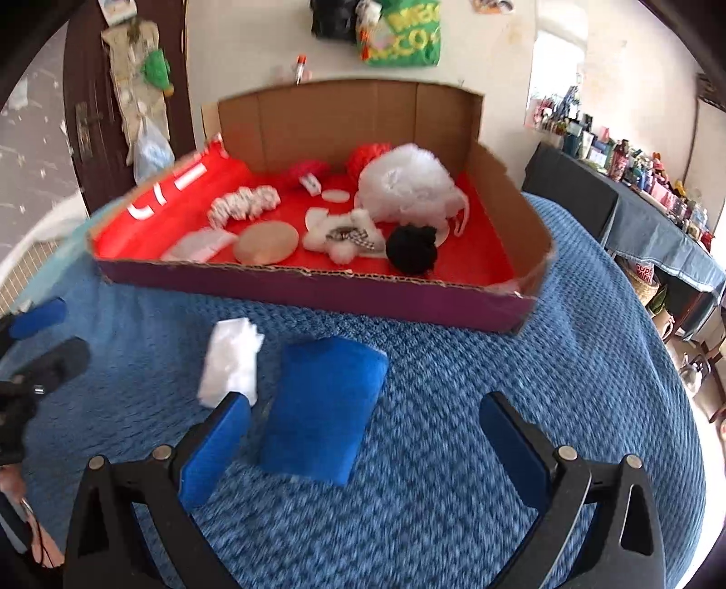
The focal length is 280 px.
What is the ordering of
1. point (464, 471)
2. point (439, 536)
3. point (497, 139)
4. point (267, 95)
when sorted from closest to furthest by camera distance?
point (439, 536)
point (464, 471)
point (267, 95)
point (497, 139)

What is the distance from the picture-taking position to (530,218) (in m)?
0.132

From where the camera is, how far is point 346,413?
4.65 inches

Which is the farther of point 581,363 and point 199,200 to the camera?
point 199,200

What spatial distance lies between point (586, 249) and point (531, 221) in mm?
213

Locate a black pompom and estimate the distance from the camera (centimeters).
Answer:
(411, 249), 18.1 centimeters

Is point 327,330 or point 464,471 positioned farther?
point 327,330

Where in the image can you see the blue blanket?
(499,385)

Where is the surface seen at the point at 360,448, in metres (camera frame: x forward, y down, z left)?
(0.115, 0.060, 0.001)

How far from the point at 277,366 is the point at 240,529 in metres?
0.089

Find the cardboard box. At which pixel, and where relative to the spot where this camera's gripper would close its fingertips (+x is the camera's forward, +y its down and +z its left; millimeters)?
(318,290), offset (20, -50, 26)

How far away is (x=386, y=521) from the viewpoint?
9.2 cm

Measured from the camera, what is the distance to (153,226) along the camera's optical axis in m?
0.225

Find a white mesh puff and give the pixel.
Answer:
(404,181)

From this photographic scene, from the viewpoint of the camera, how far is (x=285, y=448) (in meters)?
0.107

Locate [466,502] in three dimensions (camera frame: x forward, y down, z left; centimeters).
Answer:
(9.5, 8.2, -4.5)

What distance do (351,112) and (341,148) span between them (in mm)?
53

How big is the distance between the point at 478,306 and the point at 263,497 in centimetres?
13.9

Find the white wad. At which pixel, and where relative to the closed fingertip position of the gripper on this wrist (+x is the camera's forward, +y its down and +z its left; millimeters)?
(234, 367), offset (-2, -10, 66)

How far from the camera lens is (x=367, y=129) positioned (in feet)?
0.965

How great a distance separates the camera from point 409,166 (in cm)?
20.0

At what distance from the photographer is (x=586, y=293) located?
19.3 cm
